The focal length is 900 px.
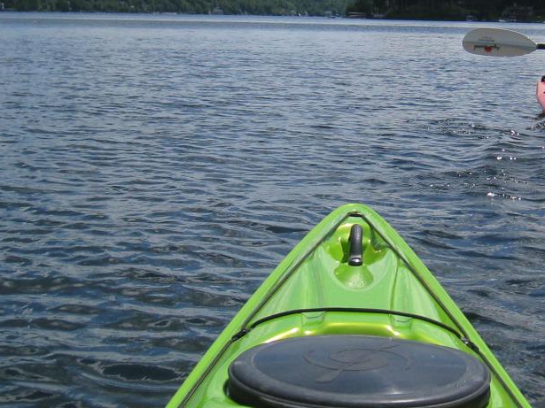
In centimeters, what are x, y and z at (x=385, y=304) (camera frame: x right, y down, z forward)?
(49, 43, 398)

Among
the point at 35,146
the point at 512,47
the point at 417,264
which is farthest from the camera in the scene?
the point at 512,47

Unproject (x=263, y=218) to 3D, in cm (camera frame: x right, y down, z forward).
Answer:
(-6, 12, 812)

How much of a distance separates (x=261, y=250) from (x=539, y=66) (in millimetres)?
26764

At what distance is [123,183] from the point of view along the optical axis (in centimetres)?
961

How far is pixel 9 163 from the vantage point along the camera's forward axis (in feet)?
35.3

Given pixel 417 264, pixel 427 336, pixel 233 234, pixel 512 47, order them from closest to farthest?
pixel 427 336
pixel 417 264
pixel 233 234
pixel 512 47

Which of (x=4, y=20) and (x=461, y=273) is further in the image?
(x=4, y=20)

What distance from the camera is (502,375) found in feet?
11.0

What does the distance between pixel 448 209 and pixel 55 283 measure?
3683 mm

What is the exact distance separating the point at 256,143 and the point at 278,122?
7.53 feet

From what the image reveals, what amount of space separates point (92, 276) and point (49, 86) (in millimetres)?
13986

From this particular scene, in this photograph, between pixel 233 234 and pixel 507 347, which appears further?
pixel 233 234

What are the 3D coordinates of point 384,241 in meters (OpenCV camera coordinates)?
(0.62, 0.21, 5.03)

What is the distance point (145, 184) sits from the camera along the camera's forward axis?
955cm

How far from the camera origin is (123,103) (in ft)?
55.6

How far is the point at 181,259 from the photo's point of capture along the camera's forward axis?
6914 mm

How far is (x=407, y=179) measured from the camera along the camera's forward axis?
990cm

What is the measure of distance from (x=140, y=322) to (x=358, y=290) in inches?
76.6

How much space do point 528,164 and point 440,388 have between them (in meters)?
8.30

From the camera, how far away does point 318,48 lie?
4223 centimetres

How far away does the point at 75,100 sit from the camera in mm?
17214

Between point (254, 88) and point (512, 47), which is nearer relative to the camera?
point (512, 47)
